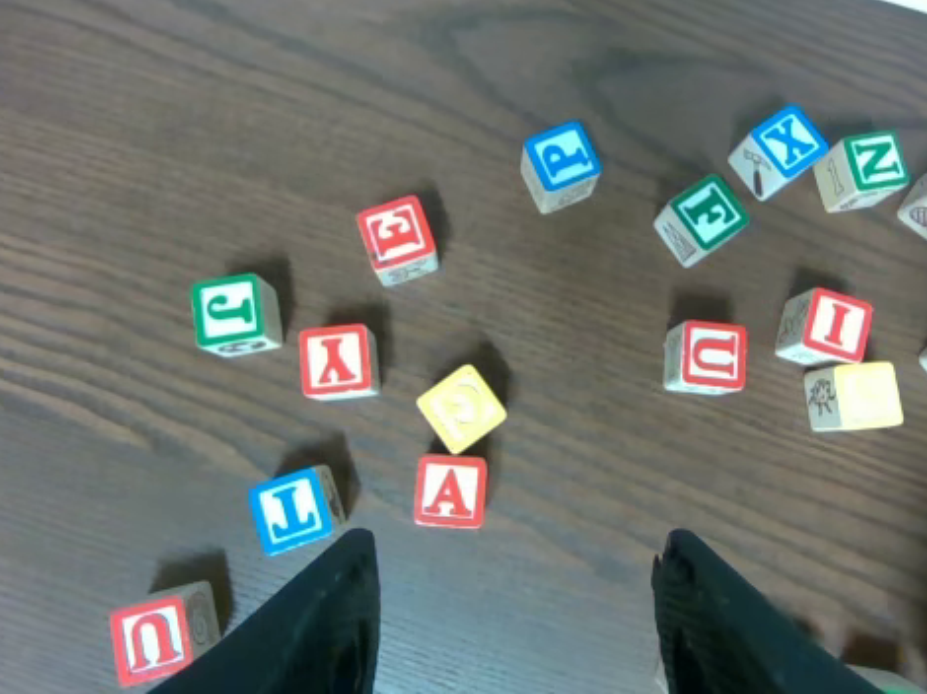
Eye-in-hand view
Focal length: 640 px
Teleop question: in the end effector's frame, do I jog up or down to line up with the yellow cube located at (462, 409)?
down
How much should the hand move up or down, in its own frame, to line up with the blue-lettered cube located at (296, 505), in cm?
11.3 down
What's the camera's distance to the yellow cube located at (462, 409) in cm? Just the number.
28.5
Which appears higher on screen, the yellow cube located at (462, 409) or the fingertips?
the yellow cube located at (462, 409)
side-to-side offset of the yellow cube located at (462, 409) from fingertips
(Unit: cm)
2.2 left
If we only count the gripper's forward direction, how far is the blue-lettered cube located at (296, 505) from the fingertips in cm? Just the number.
14.4
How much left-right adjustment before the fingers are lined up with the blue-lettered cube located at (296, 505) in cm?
9.3 left
